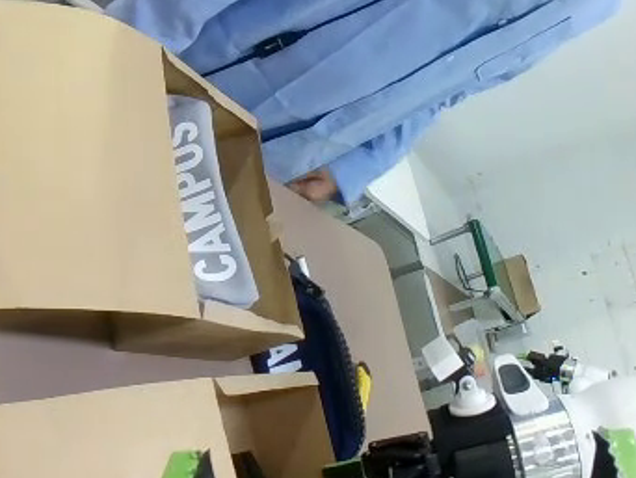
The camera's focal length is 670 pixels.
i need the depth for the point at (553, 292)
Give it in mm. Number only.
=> 3452
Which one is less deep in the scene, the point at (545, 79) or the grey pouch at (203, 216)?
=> grey pouch at (203, 216)
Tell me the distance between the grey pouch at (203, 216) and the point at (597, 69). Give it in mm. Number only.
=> 2930
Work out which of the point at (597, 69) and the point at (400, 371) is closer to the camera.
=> point at (400, 371)
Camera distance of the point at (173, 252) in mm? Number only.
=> 469
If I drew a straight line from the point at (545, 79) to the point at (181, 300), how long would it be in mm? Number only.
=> 2920
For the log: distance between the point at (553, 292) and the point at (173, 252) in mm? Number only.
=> 3289
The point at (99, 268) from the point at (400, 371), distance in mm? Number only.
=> 845
